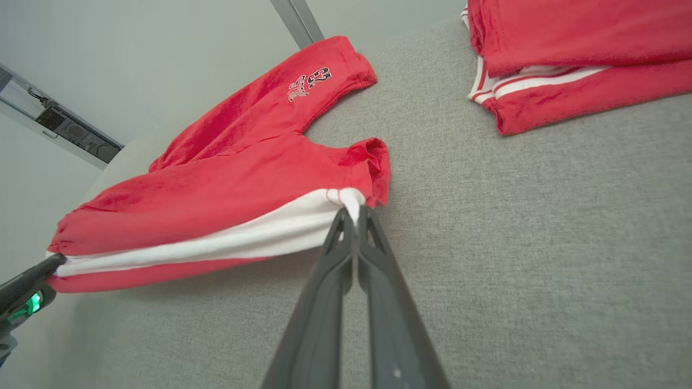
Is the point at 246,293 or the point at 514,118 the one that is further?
the point at 246,293

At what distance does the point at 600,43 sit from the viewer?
0.164 metres

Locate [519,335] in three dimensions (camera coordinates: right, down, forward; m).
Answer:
(0.083, 0.068, 0.126)

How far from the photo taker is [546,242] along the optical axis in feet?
0.454

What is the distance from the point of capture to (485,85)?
19.7cm

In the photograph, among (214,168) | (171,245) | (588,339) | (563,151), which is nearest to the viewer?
(588,339)

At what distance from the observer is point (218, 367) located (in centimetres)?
19.0

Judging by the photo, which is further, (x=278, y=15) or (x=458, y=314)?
(x=278, y=15)

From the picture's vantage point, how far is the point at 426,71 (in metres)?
0.245

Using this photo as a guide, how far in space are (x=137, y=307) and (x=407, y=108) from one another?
1.058 feet

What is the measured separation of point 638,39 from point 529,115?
0.263 feet

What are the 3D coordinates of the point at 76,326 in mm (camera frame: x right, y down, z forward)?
(-326, 161, 305)

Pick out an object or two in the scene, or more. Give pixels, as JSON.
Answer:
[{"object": "garment", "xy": [227, 178]}]

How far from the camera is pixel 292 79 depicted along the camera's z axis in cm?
31.2

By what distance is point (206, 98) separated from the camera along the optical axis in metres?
0.892

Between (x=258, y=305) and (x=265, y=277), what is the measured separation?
0.020m

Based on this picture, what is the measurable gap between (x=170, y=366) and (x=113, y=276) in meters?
0.085

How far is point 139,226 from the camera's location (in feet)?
0.667
